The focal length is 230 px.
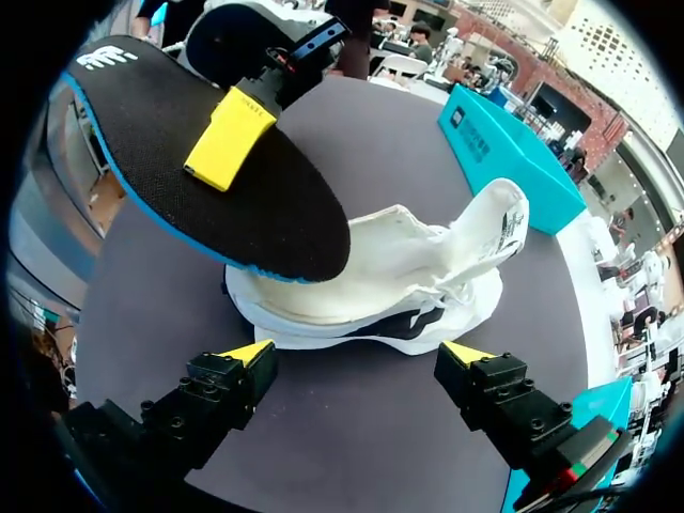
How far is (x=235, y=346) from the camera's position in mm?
186

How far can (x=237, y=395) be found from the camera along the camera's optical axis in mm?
62

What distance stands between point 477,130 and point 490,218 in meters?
0.372

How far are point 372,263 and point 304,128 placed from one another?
0.343 metres

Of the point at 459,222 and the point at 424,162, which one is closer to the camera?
the point at 459,222

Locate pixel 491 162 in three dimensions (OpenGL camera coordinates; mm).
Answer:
(246, 185, -335)

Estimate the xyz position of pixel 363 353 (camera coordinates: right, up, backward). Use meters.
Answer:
(0.006, -0.091, -0.215)

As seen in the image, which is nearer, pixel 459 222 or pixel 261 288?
pixel 261 288

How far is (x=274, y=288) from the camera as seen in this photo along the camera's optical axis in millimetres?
135

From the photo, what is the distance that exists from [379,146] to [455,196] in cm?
17.0

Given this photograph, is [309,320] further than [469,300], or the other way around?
[469,300]

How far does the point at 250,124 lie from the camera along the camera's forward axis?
70 millimetres

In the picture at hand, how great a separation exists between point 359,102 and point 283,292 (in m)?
0.570

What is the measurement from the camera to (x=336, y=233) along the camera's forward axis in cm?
12.9

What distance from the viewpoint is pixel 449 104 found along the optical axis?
0.463 metres

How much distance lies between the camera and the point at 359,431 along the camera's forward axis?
0.574ft

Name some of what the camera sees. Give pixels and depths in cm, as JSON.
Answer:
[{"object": "shoe", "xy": [385, 283], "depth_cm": 18.2}]

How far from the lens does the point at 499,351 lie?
24.8 centimetres
